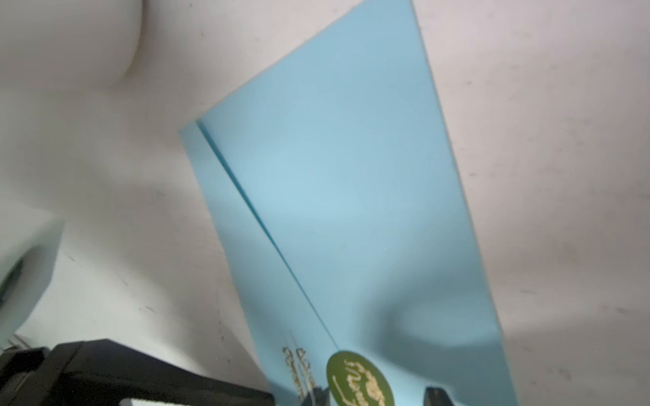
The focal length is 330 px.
Please tell me the depth of the surface at (348, 323) as seen from the camera.
[A] 23.2cm
[B] 8.4cm
[C] 11.8cm
[D] 16.6cm
[C] 11.8cm
Is the surface at (401, 143) out past 4cm from the camera?
[A] Yes
[B] No
[A] Yes
Let me know how far beyond the surface at (495, 171) the surface at (439, 373) sits along the viewing direction.
2.2cm
